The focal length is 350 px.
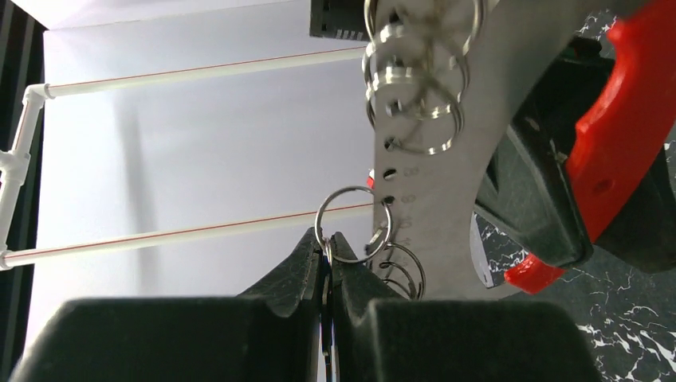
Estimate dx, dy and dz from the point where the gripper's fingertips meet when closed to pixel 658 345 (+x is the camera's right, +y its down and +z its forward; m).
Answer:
(0.319, 0.129, 0.181)

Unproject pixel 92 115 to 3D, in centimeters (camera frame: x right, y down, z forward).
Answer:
(-59.0, -19.4, 84.2)

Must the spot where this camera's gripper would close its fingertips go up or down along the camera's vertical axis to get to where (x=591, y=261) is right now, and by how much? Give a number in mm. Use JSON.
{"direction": "down", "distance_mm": 61}

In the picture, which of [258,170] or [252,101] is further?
[252,101]

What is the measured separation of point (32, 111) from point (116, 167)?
20.1 cm

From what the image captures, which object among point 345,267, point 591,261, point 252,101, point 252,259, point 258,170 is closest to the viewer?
point 345,267

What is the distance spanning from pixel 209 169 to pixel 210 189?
5.1 centimetres

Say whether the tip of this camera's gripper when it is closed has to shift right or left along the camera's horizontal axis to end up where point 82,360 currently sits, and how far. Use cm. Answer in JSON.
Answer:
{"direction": "left", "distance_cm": 1.9}

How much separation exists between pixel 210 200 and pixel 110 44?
538mm

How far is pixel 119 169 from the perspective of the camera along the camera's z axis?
80.1 cm

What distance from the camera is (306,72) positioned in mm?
867

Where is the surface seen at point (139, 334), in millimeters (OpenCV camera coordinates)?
(-18, 13, 31)

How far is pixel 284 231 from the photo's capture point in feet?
2.459

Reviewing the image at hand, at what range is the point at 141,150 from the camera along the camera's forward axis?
32.05 inches

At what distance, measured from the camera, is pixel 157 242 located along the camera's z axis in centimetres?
70.8

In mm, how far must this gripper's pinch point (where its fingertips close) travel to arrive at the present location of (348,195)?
624

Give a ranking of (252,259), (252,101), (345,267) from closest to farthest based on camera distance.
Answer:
(345,267), (252,259), (252,101)

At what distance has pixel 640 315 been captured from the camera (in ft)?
1.130

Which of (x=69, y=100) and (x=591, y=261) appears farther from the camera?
(x=69, y=100)

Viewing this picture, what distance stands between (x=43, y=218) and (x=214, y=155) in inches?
16.06

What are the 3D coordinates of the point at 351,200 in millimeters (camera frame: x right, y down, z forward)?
(43, 15, 769)

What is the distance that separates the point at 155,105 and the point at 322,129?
0.420 meters

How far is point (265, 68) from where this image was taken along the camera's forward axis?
33.82 inches

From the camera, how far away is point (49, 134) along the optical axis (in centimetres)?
83.0

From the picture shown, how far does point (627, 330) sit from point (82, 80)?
117.8 cm

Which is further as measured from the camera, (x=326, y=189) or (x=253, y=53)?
(x=253, y=53)

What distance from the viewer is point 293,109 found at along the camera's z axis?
0.839 meters
